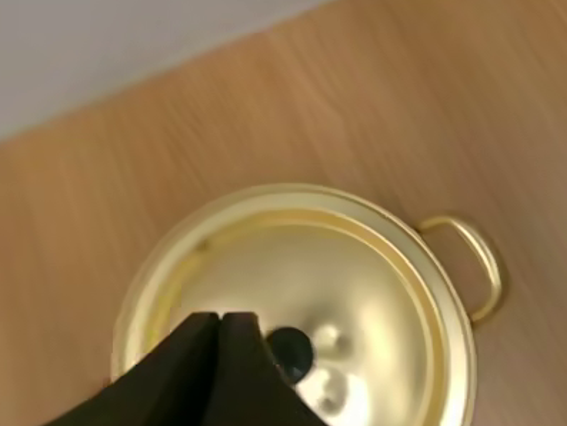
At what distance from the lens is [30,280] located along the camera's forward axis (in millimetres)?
361

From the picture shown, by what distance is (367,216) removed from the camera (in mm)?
277

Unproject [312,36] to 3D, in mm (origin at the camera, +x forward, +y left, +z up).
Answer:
(382, -20, 123)

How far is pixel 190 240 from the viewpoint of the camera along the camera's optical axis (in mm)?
285

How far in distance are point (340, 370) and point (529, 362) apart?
0.429ft

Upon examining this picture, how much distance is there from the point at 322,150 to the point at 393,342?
0.14m

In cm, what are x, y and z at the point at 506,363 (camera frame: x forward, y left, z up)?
(32.3, -12.9, -8.7)

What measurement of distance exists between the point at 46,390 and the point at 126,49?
21.9 centimetres

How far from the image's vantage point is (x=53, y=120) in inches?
15.15

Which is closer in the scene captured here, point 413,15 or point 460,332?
point 460,332

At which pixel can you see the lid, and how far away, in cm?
(359, 308), 26.9 cm

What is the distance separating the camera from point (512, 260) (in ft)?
1.10

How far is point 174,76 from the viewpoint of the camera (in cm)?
38.5

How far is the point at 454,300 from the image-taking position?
0.855ft

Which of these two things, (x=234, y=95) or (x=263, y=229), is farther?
(x=234, y=95)

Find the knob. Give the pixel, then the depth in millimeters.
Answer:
(290, 350), 240 millimeters

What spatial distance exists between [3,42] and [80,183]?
106 millimetres

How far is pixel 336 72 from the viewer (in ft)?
1.23
